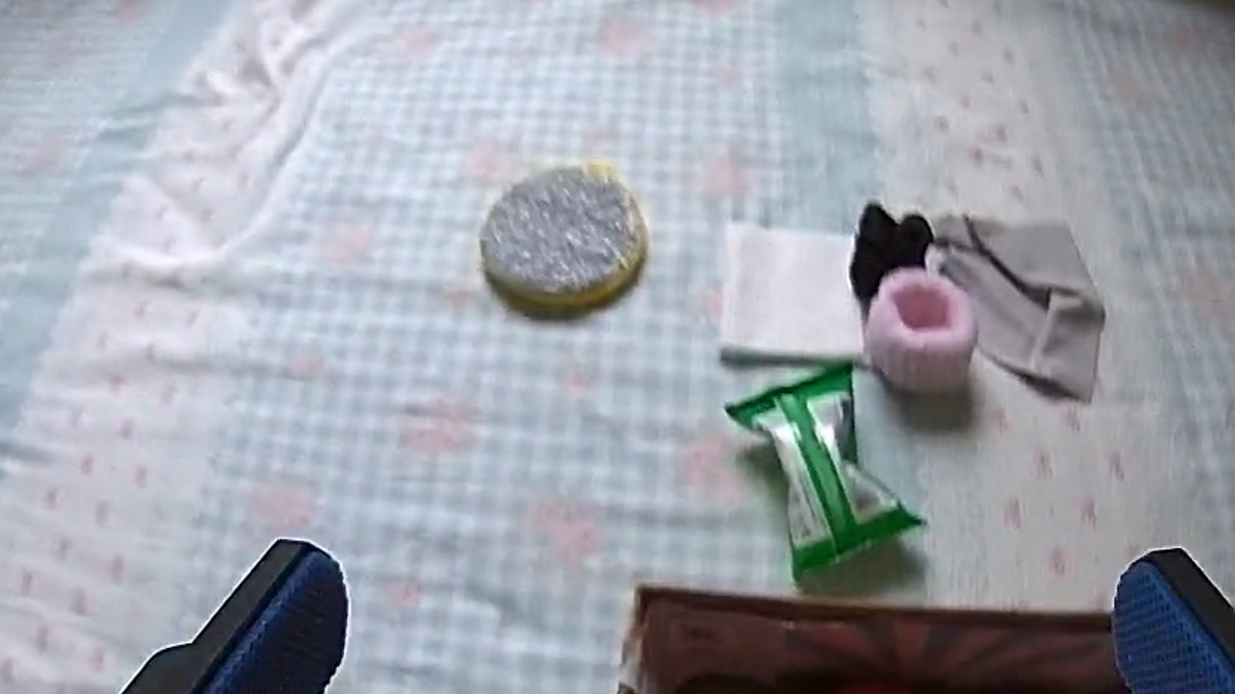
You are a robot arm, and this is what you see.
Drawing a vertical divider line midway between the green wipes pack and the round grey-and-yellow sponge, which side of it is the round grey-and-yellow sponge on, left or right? Left.
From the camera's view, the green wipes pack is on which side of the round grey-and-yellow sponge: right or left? Right.
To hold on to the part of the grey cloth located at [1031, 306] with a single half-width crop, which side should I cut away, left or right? Left.
